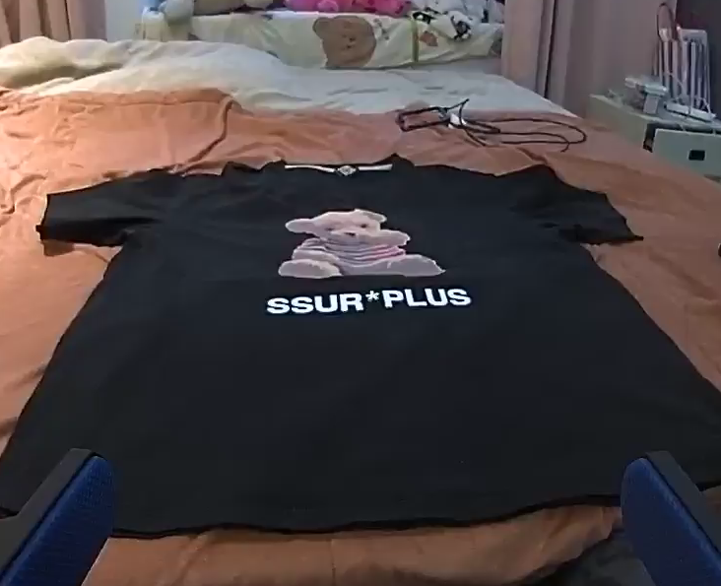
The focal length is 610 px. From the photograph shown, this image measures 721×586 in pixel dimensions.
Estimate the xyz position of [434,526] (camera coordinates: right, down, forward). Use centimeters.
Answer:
(4.5, 14.1, 34.7)

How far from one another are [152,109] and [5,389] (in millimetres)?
828

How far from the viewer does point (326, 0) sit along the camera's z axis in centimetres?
188.4

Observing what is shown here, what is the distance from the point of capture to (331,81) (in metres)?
1.643

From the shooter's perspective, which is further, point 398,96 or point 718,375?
point 398,96

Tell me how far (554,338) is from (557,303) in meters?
0.066

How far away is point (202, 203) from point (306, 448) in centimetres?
49.7

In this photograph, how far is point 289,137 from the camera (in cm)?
106.4

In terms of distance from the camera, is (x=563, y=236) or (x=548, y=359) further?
(x=563, y=236)

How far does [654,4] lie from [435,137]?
4.383ft

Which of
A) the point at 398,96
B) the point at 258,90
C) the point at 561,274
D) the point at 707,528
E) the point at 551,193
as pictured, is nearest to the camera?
the point at 707,528

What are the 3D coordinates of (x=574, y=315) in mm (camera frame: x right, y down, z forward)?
(207, 23, 562)

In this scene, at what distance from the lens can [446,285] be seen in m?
0.618

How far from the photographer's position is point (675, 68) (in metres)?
1.749

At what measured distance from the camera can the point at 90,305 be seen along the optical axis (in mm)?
547

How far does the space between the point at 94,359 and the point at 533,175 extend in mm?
668

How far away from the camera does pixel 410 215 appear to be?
0.803 meters

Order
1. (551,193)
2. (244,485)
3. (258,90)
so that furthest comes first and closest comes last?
(258,90), (551,193), (244,485)

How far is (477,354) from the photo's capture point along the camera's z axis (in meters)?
0.504

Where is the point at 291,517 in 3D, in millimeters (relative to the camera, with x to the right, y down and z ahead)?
(-41, 132, 340)

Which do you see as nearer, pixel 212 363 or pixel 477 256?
pixel 212 363

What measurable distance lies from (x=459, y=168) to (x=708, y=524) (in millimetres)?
862

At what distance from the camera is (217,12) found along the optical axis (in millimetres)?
1738
